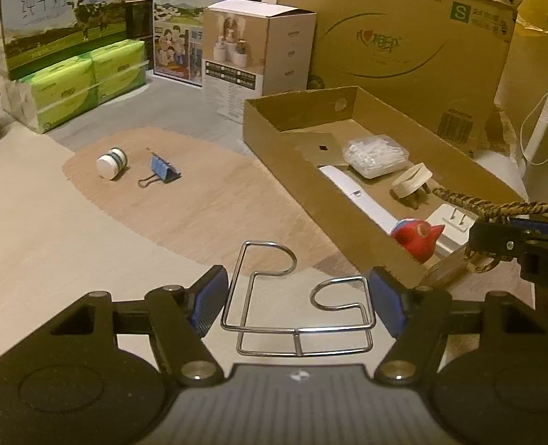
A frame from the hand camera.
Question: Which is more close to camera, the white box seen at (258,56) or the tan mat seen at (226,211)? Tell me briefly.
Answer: The tan mat is closer.

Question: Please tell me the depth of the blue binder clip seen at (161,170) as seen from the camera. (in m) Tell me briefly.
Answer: Its depth is about 0.404 metres.

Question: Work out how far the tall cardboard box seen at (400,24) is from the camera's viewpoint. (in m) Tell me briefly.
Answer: 0.428 metres or so.

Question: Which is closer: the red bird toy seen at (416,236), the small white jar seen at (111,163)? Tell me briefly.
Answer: The red bird toy, I think.

